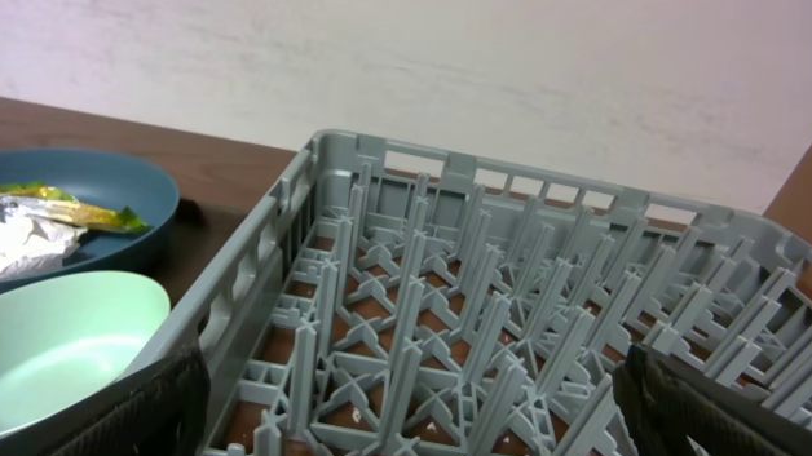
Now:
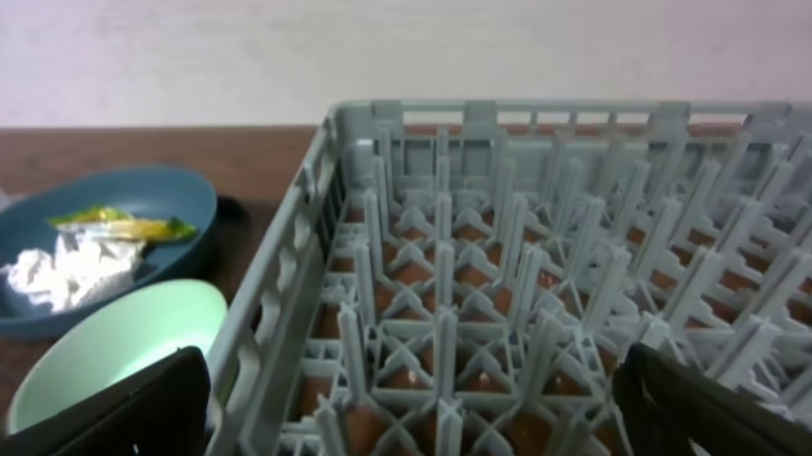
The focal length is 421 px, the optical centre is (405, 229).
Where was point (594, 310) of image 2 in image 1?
[550, 371]
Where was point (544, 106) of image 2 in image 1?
[521, 171]
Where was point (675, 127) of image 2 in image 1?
[635, 212]
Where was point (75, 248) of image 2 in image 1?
[2, 221]
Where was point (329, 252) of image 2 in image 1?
[288, 273]
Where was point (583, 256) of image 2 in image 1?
[543, 318]
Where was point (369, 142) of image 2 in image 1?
[347, 174]
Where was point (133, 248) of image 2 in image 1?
[71, 232]
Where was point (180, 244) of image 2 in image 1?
[126, 237]
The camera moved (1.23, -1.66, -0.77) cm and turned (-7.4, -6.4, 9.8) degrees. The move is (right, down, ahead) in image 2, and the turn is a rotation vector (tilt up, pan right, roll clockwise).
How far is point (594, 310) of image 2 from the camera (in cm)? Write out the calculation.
Match in image 1: (550, 371)
Lens distortion: small
With the camera's turn undone = (550, 371) rotated by (7.4, 6.4, -9.8) degrees = (618, 287)
Disparity in x = 618 - 594 = 24 px
Pixels from centre = 618 - 405 = 213 px
Depth = (focal length * move right - pixels from centre * move ahead) / disparity = (421 * 1.23 - 213 * (-0.77)) / 24 = (517.83 - (-164.01)) / 24 = 681.84 / 24 = 28.4 cm
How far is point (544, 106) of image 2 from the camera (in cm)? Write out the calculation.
Match in image 1: (521, 171)
Lens distortion: small
With the camera's turn undone = (521, 171) rotated by (7.4, 6.4, -9.8) degrees = (560, 86)
Disparity in y = 86 - 106 = -20 px
Pixels from centre = 86 - 229 = -143 px
Depth = (focal length * move down - pixels from centre * move ahead) / disparity = (421 * (-1.66) - (-143) * (-0.77)) / (-20) = (-698.86 - 110.11) / (-20) = -808.97 / (-20) = 40.4 cm
